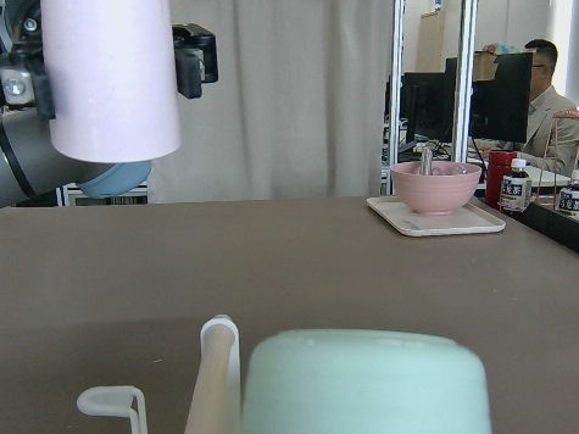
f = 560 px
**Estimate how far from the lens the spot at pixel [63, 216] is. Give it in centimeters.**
roughly 128.7 centimeters

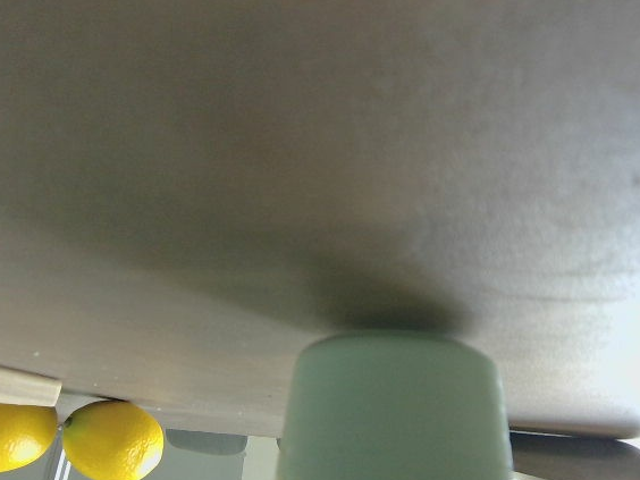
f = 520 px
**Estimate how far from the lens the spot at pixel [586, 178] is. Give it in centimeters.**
roughly 6.8 centimeters

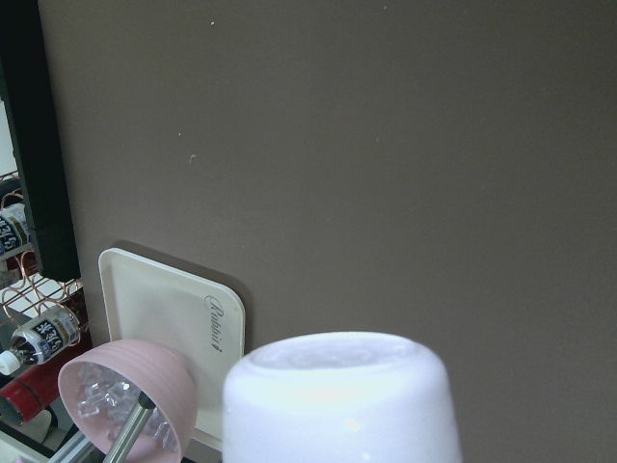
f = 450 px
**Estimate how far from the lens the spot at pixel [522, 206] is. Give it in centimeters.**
roughly 36.7 centimeters

